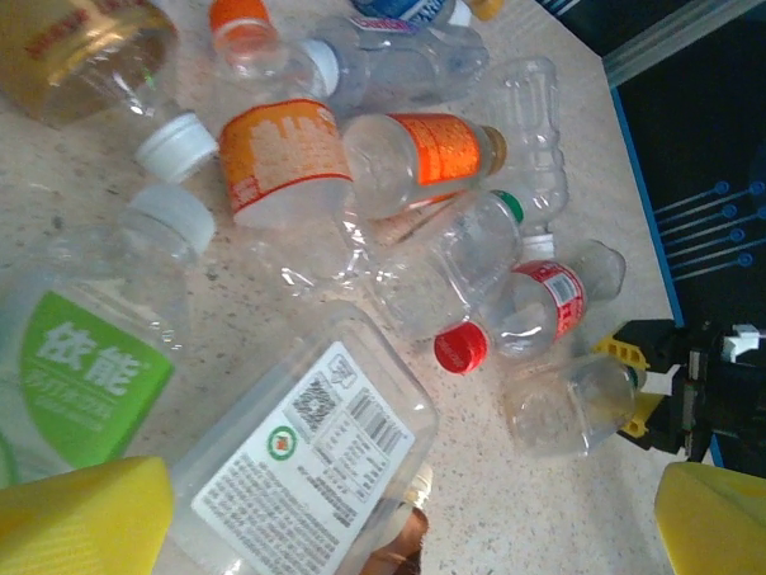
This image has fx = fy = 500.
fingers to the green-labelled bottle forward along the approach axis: 45 mm
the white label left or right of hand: left
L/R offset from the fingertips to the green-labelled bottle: left 95 mm
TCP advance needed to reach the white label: 74 mm
